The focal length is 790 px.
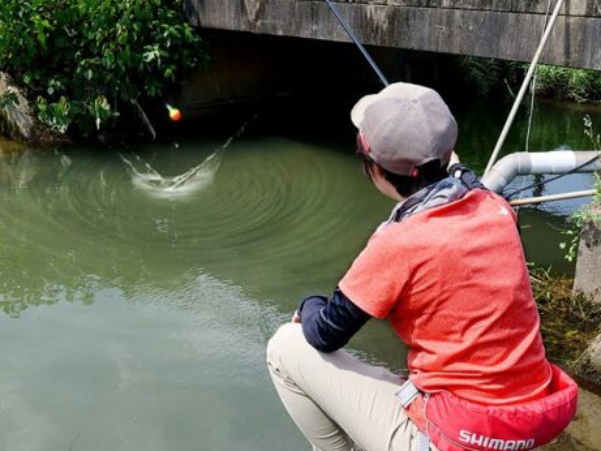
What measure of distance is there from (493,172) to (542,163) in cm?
36

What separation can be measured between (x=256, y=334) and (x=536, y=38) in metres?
3.00

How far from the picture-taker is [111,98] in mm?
8972

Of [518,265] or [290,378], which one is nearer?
[518,265]

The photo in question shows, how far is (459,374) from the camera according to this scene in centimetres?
209

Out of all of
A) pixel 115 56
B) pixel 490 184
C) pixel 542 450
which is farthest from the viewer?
pixel 115 56

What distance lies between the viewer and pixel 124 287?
18.6 ft

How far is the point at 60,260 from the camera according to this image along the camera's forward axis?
611 cm

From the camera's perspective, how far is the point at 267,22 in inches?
310

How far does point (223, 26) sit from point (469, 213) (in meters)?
6.85

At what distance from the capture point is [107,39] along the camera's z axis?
8.69 metres

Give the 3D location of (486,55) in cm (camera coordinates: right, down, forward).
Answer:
(145, -133, 619)

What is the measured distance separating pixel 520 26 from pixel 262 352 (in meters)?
3.14

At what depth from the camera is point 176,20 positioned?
29.1 feet

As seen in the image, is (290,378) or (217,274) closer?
(290,378)

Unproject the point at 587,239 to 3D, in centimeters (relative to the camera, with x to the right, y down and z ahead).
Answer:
(168, 8, 466)

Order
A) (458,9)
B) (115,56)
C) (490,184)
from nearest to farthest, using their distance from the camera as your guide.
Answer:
(490,184), (458,9), (115,56)

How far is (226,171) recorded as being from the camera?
27.5 ft

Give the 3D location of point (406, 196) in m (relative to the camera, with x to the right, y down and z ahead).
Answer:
(0.30, -0.08, 2.25)

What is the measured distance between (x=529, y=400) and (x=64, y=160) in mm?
7288

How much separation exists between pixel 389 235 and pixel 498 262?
289 mm

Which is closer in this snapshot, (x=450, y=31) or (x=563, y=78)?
(x=450, y=31)

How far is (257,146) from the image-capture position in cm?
931
